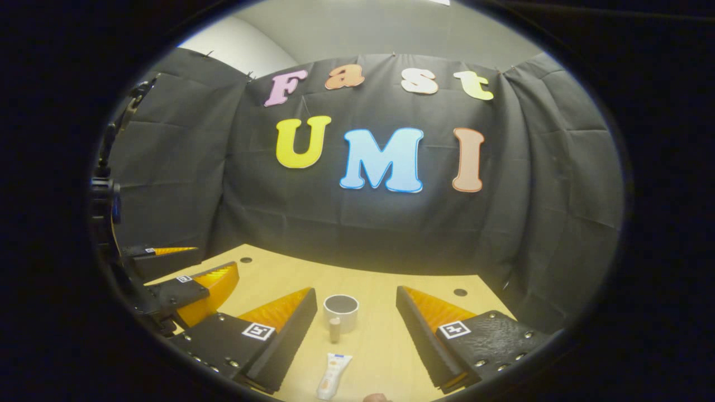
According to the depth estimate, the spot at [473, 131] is 58.5 cm from the camera.
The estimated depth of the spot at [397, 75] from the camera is 65.7 cm.
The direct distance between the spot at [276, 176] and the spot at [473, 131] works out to 92.9 cm.
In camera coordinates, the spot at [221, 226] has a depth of 79.1 cm.
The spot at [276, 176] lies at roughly 79.2 cm from the camera.
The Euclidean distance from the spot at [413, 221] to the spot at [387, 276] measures 24.7 cm.
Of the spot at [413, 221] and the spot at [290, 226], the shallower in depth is the spot at [413, 221].
